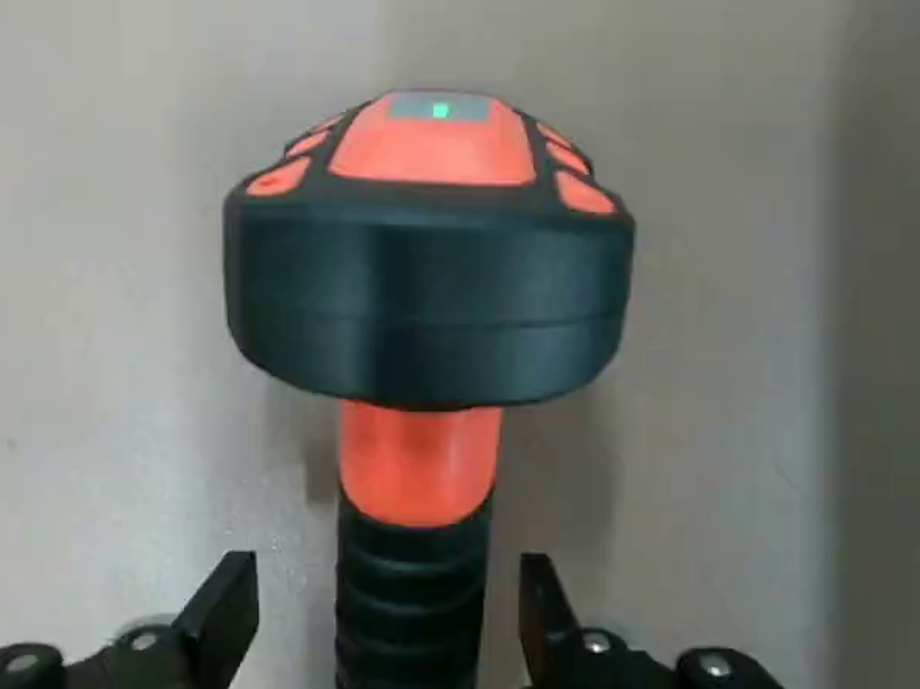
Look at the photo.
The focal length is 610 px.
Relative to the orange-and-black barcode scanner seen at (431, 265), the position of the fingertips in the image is lower.
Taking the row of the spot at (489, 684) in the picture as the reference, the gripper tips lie above it.
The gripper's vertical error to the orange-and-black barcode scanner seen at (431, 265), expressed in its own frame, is 3in up.
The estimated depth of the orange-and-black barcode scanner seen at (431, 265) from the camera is 3in.
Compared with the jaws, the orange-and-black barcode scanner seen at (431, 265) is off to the right.
